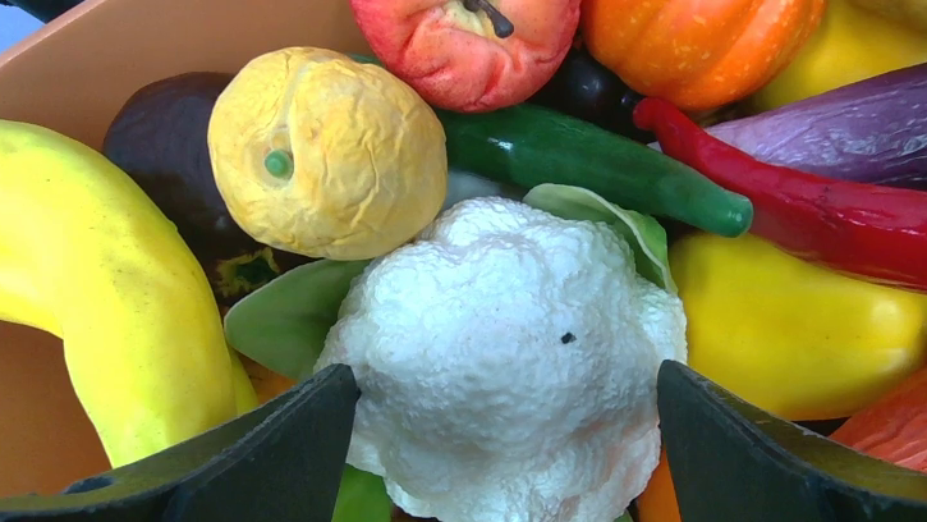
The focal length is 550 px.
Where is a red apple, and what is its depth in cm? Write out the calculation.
Location: (466, 39)
Endpoints: (377, 56), (565, 56)
Size in the image = 565 − 377 = 188 px
Actual size ≈ 5.2 cm
Distance = focal length × actual size ÷ size in the image = 550 × 5.2 ÷ 188 = 15.2 cm
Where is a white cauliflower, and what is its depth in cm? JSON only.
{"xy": [504, 384], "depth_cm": 14.3}
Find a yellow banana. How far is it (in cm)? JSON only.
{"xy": [114, 319], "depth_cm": 11.9}
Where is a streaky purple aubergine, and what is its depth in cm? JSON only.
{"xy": [907, 122], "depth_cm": 13.6}
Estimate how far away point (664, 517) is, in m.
0.180
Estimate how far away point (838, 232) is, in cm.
13.1
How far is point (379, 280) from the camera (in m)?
0.153
